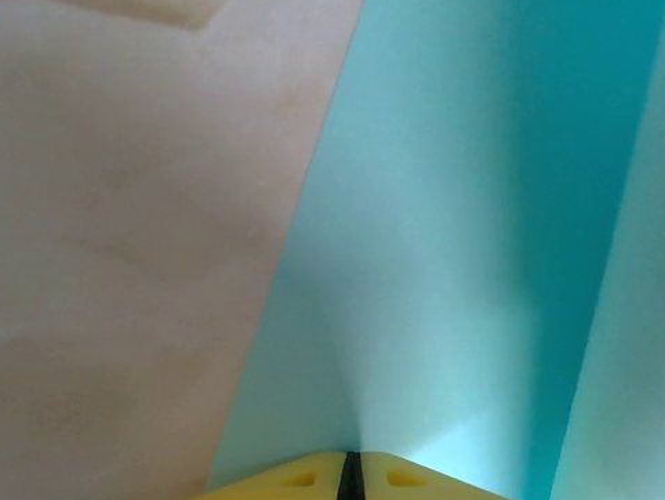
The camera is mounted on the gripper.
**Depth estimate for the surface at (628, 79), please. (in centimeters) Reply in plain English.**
In camera coordinates, the surface at (628, 79) has a depth of 8.7cm.

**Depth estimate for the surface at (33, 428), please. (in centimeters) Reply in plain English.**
Judging by eye, the surface at (33, 428) is 6.5cm from the camera.

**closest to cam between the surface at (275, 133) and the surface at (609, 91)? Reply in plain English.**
Comparing the surface at (275, 133) with the surface at (609, 91), the nearer to the camera is the surface at (275, 133).

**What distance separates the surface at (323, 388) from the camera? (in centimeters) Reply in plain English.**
The range from the camera to the surface at (323, 388) is 8.2cm.

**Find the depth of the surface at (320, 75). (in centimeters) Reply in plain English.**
The surface at (320, 75) has a depth from the camera of 6.5cm.

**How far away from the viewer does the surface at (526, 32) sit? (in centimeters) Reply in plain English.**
Relative to the camera, the surface at (526, 32) sits at a depth of 7.5cm.

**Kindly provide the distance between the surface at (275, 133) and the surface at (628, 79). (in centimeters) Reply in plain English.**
As the crow flies, the surface at (275, 133) to the surface at (628, 79) is 6.0cm.

